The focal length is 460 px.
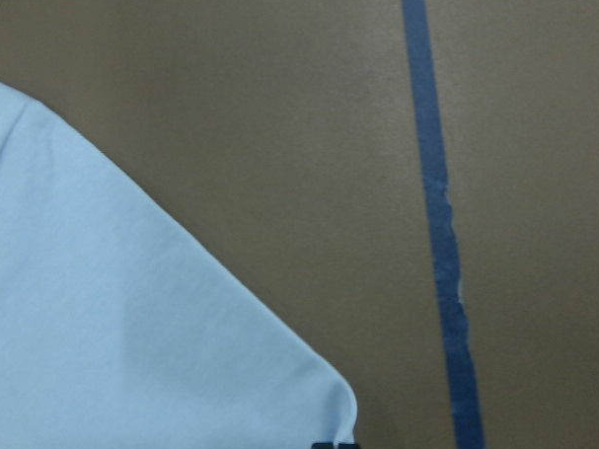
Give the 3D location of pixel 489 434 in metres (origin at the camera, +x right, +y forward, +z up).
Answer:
(0.068, 0.163, -0.075)

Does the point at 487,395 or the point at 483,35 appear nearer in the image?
the point at 487,395

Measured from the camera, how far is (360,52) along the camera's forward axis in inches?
7.94

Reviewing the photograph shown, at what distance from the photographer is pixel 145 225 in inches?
7.69

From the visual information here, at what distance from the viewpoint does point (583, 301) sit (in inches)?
6.64

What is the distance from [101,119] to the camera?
0.210 meters

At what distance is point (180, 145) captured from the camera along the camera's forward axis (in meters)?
0.202

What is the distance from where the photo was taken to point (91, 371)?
0.184 m

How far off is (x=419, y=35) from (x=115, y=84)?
14.0 cm

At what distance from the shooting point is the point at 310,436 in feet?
0.557

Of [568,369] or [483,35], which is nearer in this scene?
[568,369]

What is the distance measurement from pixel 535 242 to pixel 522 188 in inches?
0.85

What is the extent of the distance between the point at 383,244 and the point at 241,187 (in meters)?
0.064

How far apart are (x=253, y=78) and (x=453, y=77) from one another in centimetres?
8.7

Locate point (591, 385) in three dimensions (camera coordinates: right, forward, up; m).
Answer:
(0.104, 0.162, -0.057)

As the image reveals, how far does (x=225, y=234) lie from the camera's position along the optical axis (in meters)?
0.191

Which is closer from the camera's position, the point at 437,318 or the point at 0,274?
the point at 437,318

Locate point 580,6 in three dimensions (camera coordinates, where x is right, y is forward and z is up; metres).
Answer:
(0.120, 0.194, 0.093)

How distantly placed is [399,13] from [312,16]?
0.039 meters

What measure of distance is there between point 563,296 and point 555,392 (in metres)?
0.035

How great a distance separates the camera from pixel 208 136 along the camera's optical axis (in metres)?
0.202
